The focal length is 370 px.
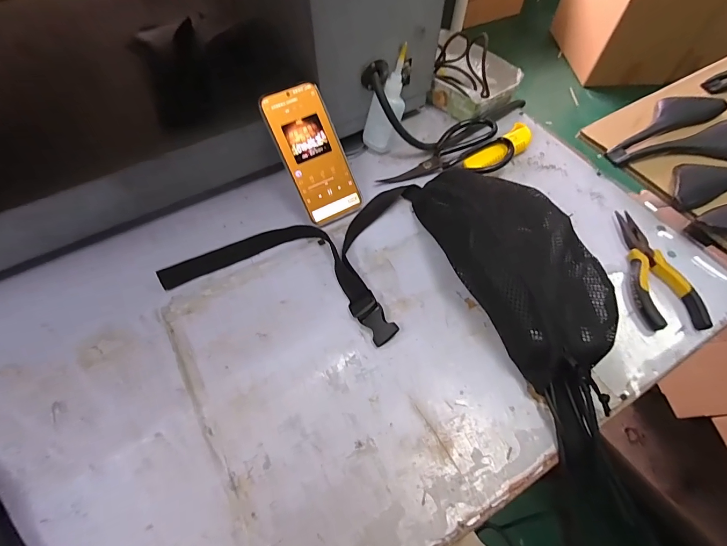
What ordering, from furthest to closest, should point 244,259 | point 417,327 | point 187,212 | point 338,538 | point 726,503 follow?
1. point 726,503
2. point 187,212
3. point 244,259
4. point 417,327
5. point 338,538

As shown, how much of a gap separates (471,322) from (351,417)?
0.533 ft

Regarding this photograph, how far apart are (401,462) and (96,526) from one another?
10.40 inches

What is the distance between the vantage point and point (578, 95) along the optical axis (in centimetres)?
215.2

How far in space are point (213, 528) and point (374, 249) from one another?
31.6 centimetres

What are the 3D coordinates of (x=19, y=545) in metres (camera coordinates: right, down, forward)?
(-0.278, 0.220, 0.296)

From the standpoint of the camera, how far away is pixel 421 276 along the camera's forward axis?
0.43m

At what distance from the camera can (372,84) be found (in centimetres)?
47.9

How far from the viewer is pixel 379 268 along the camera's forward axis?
1.433 feet

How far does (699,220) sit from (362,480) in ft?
1.59

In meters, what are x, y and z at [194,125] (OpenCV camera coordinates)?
(-0.216, -0.189, 0.469)

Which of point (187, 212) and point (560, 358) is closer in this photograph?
point (560, 358)

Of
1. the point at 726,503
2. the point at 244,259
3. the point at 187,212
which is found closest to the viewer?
the point at 244,259

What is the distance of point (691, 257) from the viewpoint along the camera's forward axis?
0.44 meters

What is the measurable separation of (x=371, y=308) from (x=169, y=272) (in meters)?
0.24

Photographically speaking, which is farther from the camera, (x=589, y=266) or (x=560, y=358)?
(x=589, y=266)

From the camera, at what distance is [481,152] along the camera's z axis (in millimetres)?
509

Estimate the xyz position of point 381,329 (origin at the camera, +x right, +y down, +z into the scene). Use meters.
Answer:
(0.019, 0.058, 0.382)

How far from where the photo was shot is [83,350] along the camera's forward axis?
0.38m

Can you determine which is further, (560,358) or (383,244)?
(383,244)

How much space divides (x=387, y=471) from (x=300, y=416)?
9.4 centimetres

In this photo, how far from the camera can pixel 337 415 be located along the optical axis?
0.35 meters

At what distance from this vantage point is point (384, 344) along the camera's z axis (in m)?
0.39
